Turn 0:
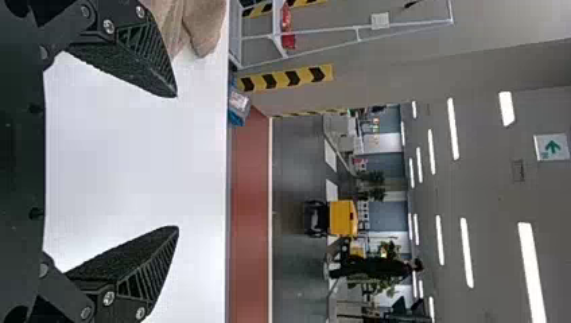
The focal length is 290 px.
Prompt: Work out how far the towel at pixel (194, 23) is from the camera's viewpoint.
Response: 0.40 meters

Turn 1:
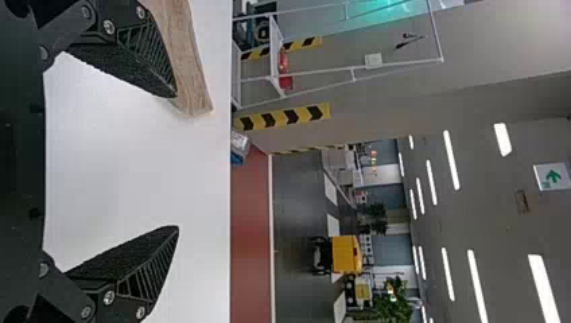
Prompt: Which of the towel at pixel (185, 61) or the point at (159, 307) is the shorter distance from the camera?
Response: the point at (159, 307)

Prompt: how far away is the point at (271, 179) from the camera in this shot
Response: 3.23 meters

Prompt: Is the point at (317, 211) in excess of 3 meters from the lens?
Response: yep

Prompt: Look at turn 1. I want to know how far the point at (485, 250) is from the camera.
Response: 4.71 meters

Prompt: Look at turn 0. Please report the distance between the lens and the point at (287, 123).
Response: 3.90 meters

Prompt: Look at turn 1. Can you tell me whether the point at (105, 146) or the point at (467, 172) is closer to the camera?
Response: the point at (105, 146)

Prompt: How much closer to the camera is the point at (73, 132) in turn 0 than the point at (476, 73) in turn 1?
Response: 1.68 meters

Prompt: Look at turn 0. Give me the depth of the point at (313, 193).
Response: 5.33 meters

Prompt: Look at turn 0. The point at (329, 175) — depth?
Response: 7.31 meters

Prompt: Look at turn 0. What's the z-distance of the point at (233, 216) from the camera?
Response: 2.25 meters

